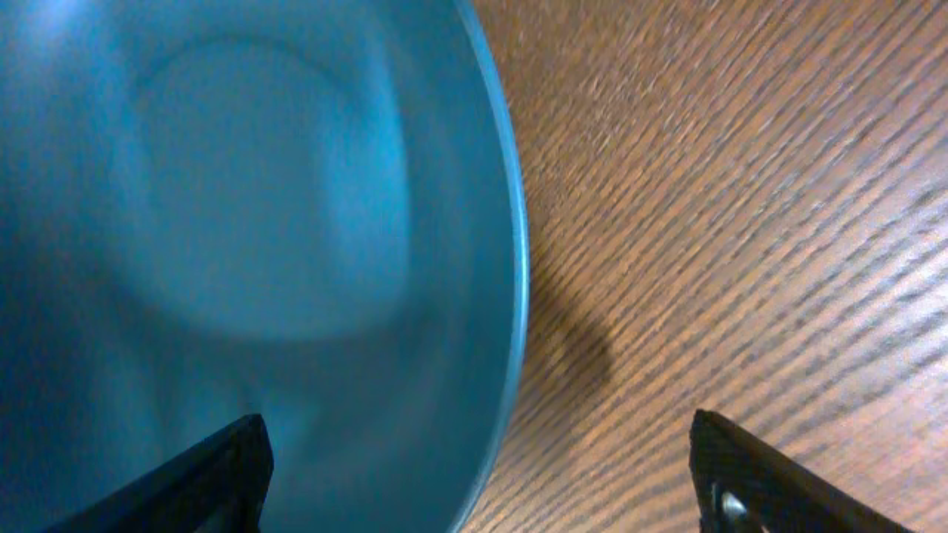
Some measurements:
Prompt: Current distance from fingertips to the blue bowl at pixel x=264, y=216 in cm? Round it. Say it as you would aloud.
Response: Nine centimetres.

